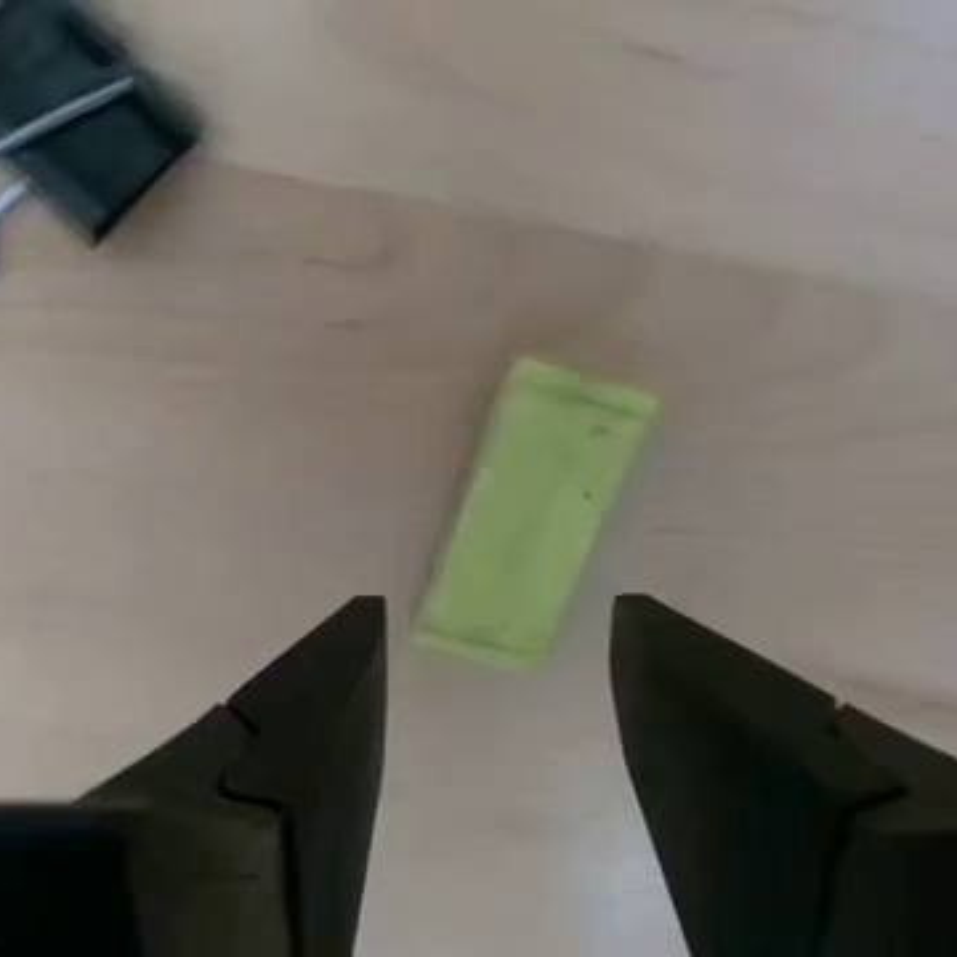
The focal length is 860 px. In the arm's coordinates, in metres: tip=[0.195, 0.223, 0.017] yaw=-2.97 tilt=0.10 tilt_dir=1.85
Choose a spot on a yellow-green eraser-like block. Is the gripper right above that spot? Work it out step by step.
Yellow-green eraser-like block: pixel (564, 434)
Spot straight below the gripper: (484, 551)
Offset right in the image ≈ 0.010 m
Offset up in the image ≈ 0.018 m
Image right, in the arm's axes = (cos(yaw), sin(yaw)) = (cos(-2.97), sin(-2.97)) = (-0.985, -0.171)
Image up, in the arm's axes = (-sin(yaw), cos(yaw)) = (0.171, -0.985)
Move = offset right × image right + offset up × image up = 0.010 × (-0.985, -0.171) + 0.018 × (0.171, -0.985) = (-0.007, -0.019) m
New position = tip + move = (0.195, 0.223) + (-0.007, -0.019) = (0.188, 0.204) m
Distance to move = √((-0.007)² + (-0.019)²) = 0.02025 m
Lined up (within 0.02 m)? 0.02025 ≥ 0.02, so no
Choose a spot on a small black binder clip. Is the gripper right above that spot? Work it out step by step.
Small black binder clip: pixel (65, 110)
Spot straight below the gripper: (484, 551)
Offset right in the image ≈ -0.052 m
Offset up in the image ≈ 0.059 m
Image right, in the arm's axes = (cos(yaw), sin(yaw)) = (cos(-2.97), sin(-2.97)) = (-0.985, -0.171)
Image up, in the arm's axes = (-sin(yaw), cos(yaw)) = (0.171, -0.985)
Move = offset right × image right + offset up × image up = -0.052 × (-0.985, -0.171) + 0.059 × (0.171, -0.985) = (0.061, -0.049) m
New position = tip + move = (0.195, 0.223) + (0.061, -0.049) = (0.256, 0.174) m
Distance to move = √(0.061² + (-0.049)²) = 0.078 m
Lined up (within 0.02 m)? 0.078 ≥ 0.02, so no
